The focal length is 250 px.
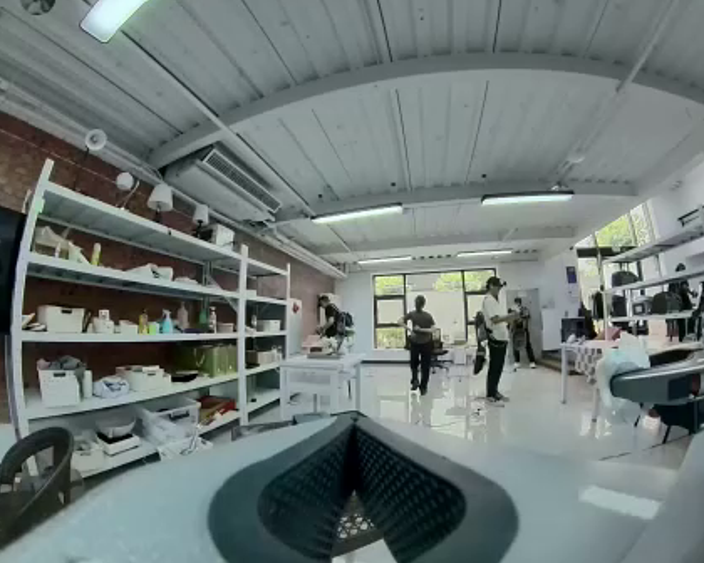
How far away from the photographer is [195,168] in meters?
2.06

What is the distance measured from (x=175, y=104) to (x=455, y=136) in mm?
2521

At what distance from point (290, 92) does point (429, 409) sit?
3.55 m

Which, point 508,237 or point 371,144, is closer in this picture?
point 371,144

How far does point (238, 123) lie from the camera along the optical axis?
5.678ft

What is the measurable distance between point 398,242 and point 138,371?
15.154ft

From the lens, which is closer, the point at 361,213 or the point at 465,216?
the point at 361,213

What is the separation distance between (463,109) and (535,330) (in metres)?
5.56

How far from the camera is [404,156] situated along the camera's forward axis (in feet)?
8.34

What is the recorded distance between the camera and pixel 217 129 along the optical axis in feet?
5.84

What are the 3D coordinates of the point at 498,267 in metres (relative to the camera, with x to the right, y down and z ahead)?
(3.644, -0.382, 5.825)

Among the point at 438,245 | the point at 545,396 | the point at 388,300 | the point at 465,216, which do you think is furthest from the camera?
the point at 388,300

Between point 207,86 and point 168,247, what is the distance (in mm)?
1451

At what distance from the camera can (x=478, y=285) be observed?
219.82 inches

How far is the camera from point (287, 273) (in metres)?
3.49

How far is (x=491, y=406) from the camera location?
9.016ft

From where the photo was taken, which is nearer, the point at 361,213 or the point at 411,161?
the point at 411,161

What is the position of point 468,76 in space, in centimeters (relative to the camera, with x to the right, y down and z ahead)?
(76.2, -134.9, 132.9)

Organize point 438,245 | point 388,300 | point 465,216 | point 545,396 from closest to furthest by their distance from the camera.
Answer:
point 545,396, point 465,216, point 438,245, point 388,300

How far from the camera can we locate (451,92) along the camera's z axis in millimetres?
1699

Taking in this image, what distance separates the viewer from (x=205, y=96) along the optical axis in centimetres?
159.0

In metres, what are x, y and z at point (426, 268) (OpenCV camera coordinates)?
(1.749, -0.304, 5.824)

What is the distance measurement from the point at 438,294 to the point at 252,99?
5216 millimetres
